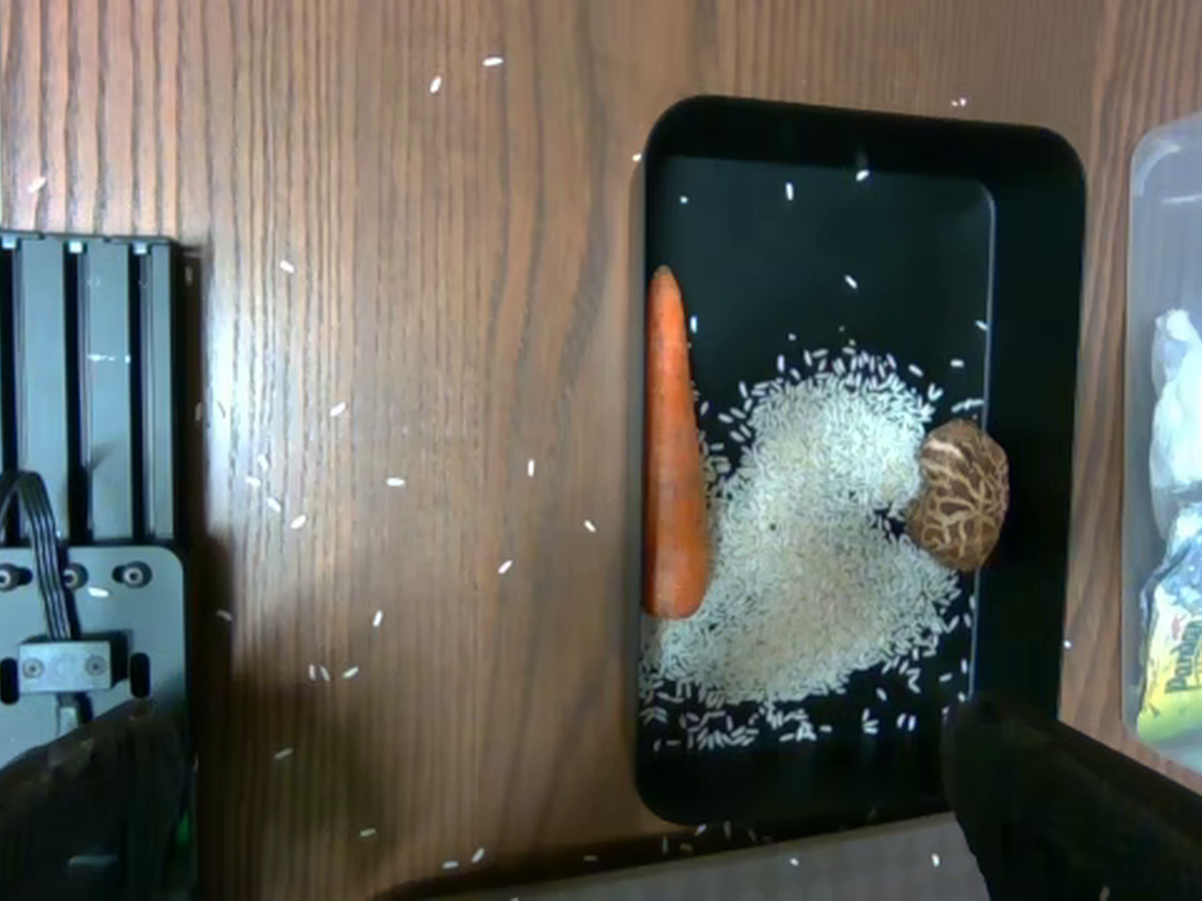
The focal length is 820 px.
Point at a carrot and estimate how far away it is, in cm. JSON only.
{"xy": [677, 509], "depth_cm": 30.9}
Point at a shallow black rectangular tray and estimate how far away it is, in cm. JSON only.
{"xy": [950, 229], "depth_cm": 35.1}
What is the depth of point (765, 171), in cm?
33.1
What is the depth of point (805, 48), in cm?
33.3
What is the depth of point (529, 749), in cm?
33.3
